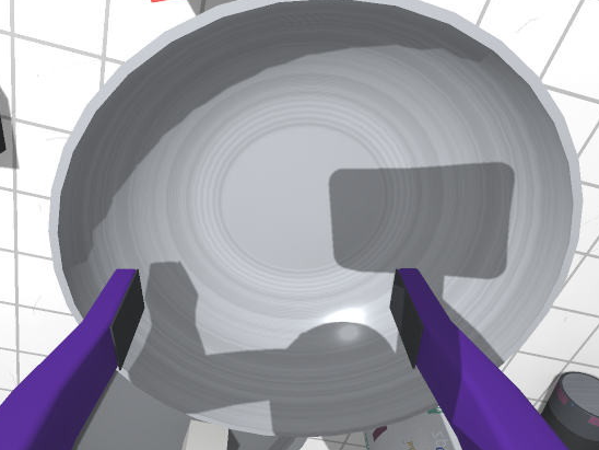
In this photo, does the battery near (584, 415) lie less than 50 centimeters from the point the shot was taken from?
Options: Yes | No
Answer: Yes
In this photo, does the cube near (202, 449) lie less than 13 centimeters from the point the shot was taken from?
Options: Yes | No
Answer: No
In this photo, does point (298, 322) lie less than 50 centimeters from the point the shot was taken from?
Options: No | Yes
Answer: Yes
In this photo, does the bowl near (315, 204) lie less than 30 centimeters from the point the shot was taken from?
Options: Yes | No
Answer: Yes
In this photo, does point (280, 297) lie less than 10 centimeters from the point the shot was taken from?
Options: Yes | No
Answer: No
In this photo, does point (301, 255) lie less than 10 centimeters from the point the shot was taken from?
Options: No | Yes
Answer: No
